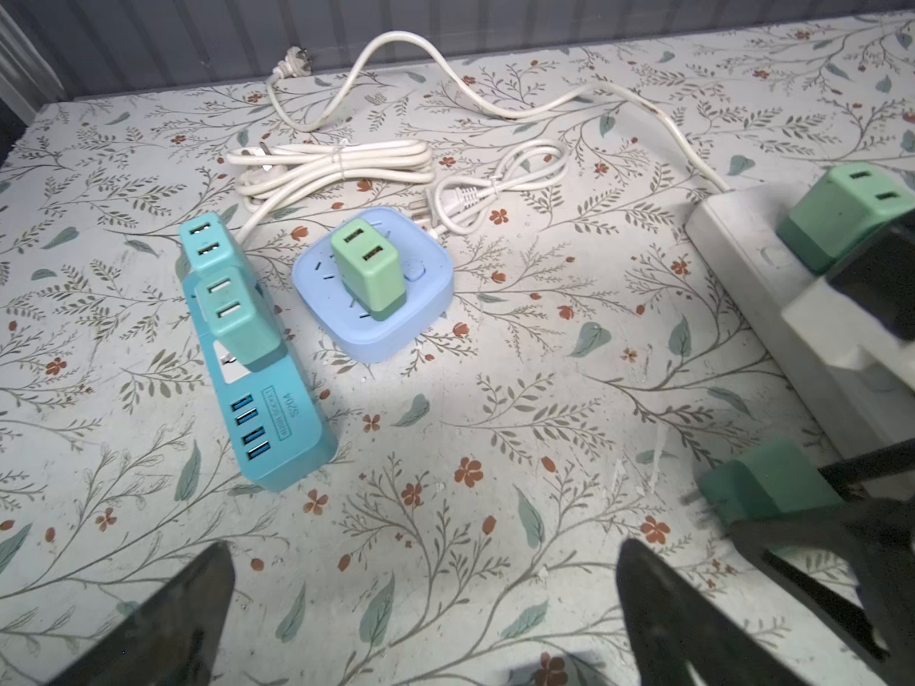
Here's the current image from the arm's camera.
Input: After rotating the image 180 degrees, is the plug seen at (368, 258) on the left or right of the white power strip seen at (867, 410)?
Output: Right
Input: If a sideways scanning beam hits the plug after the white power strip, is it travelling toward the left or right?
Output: Left
